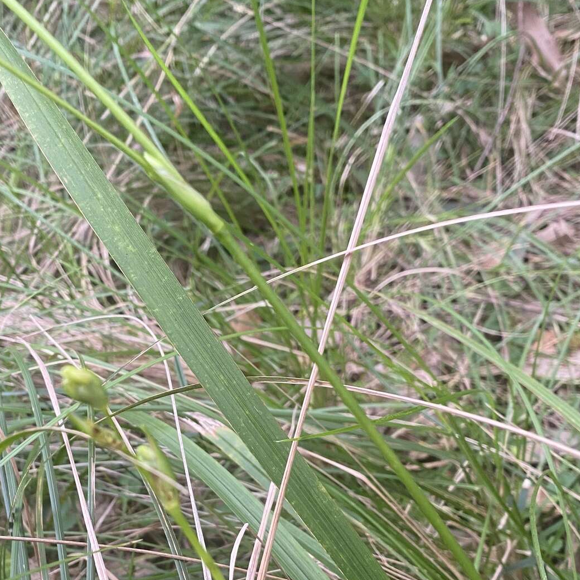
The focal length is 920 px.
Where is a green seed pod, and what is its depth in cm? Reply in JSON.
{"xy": [159, 475], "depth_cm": 21.5}
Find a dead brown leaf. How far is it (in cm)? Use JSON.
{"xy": [568, 366], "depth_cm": 55.4}
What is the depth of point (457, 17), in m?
0.70
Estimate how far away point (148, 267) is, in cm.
28.5
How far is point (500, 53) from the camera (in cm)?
67.8
